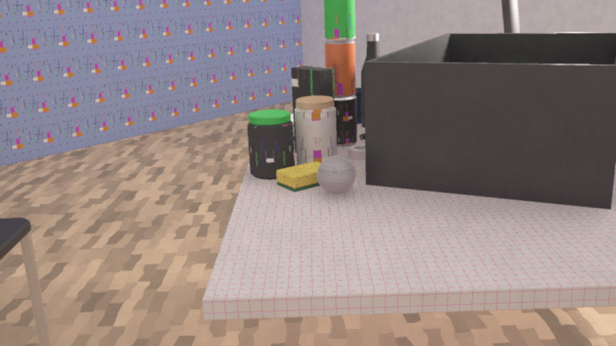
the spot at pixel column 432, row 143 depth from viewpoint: 105.7 centimetres.
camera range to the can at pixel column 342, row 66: 135.6 centimetres.
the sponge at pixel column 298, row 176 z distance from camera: 110.4 centimetres.
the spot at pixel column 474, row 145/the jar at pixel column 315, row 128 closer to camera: The spot at pixel column 474, row 145.
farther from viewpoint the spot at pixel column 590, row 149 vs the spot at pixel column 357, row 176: The spot at pixel column 357, row 176.
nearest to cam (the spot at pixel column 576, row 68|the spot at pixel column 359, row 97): The spot at pixel column 576, row 68.
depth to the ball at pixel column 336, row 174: 105.0 centimetres.
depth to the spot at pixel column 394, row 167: 109.9 centimetres.
